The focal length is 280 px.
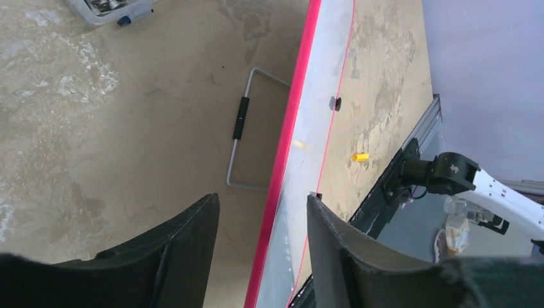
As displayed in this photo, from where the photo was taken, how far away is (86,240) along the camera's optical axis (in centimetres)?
24.7

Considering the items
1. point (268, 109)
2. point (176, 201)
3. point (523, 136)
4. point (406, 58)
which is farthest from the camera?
point (523, 136)

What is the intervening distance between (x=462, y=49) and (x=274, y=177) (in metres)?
0.79

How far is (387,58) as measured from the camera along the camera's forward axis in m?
0.59

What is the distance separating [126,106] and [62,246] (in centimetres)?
13.4

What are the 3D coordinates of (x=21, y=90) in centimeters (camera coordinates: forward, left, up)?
(20.8, 19.5, 5.1)

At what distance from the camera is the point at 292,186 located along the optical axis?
172 mm

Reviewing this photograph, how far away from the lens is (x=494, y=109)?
74.4 cm

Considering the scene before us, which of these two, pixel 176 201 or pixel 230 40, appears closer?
pixel 176 201

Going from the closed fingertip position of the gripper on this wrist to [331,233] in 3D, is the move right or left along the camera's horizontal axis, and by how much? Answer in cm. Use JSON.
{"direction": "right", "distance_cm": 2.7}

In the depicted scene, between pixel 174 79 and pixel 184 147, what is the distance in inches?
2.82

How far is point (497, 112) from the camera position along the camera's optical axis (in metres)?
0.74

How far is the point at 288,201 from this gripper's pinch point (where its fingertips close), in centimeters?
2.9

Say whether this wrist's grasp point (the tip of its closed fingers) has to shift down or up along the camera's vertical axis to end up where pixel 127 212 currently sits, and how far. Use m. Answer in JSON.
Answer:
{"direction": "down", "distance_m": 0.031}

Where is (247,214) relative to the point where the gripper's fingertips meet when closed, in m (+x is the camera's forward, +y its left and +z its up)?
(0.224, 0.031, -0.054)

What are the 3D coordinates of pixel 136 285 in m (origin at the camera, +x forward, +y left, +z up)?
(0.061, 0.031, -0.029)

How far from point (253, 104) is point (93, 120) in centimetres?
17.9

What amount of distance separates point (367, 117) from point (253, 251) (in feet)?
1.15

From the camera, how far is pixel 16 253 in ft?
0.71

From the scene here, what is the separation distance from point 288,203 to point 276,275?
52 mm

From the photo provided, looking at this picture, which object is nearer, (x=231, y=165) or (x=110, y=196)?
(x=110, y=196)

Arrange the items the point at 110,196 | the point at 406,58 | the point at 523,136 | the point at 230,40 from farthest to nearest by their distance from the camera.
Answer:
the point at 523,136
the point at 406,58
the point at 230,40
the point at 110,196

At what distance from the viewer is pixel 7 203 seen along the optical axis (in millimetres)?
210

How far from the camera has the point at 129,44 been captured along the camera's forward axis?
254 mm

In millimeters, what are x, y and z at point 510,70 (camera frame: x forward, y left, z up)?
(669, -576, 210)

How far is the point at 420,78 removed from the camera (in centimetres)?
72.2

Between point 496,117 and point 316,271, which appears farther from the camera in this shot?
point 496,117
